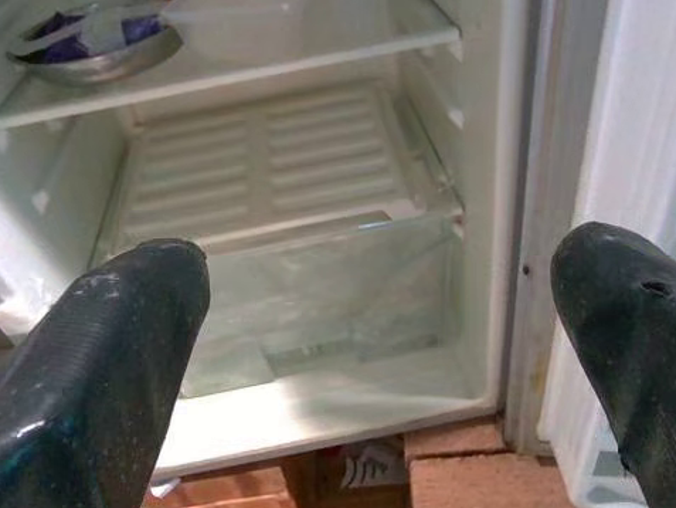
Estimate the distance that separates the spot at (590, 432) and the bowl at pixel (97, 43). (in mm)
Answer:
490 millimetres
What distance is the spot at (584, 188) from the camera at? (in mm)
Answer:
353 millimetres
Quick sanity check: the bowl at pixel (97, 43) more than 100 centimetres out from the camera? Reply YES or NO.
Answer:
NO
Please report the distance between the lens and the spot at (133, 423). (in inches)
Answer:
2.8 inches
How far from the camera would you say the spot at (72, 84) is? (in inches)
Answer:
18.3 inches
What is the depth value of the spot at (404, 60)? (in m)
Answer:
0.644 metres
